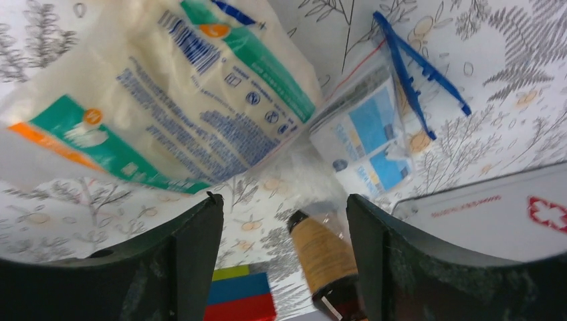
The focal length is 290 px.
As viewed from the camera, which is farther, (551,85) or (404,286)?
(551,85)

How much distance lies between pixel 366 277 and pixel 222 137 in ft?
0.27

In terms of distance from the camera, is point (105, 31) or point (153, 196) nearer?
point (105, 31)

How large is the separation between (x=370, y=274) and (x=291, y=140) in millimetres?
65

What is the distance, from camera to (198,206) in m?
0.12

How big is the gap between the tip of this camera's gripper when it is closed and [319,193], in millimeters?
67

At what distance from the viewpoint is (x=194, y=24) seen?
91 millimetres

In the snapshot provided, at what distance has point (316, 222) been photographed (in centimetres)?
21.1

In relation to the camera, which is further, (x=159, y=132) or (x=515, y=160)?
(x=515, y=160)

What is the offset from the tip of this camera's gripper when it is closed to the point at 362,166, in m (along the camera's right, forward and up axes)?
(0.050, 0.037, 0.016)

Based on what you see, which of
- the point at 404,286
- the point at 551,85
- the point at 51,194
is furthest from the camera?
the point at 551,85

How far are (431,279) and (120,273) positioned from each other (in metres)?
0.07

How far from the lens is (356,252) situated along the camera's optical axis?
5.02 inches

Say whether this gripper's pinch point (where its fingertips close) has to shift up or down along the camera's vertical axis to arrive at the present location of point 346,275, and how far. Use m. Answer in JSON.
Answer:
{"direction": "down", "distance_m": 0.052}

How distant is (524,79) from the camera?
0.605ft

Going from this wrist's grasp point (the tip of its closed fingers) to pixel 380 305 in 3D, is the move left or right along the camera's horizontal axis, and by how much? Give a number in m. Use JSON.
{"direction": "right", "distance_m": 0.032}

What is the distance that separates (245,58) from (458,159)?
0.676 feet

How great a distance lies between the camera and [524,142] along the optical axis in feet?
0.80

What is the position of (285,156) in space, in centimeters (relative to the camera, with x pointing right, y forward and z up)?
(0.0, 17.4, 0.4)

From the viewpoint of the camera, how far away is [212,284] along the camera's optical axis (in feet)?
0.80

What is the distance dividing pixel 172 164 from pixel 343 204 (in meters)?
0.14

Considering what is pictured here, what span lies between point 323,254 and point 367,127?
0.09m

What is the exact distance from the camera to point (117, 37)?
0.293 feet

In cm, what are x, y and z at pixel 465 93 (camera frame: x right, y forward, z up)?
(11.1, 17.8, 4.3)

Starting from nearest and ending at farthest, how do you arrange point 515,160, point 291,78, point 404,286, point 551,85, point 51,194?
point 404,286
point 291,78
point 51,194
point 551,85
point 515,160

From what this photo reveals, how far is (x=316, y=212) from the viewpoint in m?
0.22

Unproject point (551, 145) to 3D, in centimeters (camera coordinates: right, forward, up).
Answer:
(24.5, 26.4, 1.7)
